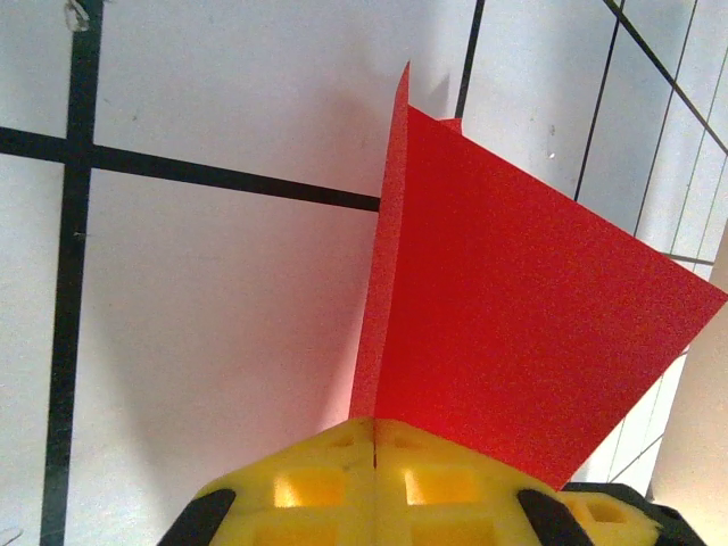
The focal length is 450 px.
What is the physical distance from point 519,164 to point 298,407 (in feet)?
0.389

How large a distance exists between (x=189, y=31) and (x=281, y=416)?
90 mm

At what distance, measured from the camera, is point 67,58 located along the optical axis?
2.79 inches

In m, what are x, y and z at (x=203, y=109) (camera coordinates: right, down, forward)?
(-0.031, -0.032, 0.087)

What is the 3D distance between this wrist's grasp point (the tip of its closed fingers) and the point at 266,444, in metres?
0.037

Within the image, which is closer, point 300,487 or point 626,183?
point 300,487

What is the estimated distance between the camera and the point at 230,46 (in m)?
0.087

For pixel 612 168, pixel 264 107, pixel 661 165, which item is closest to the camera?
pixel 264 107

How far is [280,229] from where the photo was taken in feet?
0.344

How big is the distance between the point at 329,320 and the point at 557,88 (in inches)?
5.20

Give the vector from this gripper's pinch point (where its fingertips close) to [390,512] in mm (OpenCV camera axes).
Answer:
(2, -3, -35)

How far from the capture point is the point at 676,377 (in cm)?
48.9

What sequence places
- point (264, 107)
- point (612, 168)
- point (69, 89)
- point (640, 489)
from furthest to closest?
point (640, 489) → point (612, 168) → point (264, 107) → point (69, 89)

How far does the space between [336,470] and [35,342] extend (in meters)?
0.056

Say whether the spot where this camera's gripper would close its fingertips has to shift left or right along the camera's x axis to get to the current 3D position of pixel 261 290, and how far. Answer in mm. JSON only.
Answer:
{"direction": "left", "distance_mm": 25}

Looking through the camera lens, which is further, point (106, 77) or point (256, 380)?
point (256, 380)

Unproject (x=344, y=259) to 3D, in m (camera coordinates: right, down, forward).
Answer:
(-0.005, -0.004, 0.121)

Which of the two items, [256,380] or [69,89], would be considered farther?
[256,380]

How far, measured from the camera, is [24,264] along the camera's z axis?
0.073 meters

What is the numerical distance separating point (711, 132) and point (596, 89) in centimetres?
22.9

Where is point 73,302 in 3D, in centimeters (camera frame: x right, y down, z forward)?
(-5.1, 0.5, 7.9)

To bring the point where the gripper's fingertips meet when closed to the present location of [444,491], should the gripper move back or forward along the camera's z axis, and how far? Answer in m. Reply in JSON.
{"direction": "back", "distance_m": 0.021}

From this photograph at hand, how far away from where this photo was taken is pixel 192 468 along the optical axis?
104 millimetres

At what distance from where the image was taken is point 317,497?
73 mm

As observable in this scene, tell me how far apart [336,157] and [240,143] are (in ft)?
0.085

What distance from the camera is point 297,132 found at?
0.102 metres

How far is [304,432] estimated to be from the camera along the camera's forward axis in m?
0.126
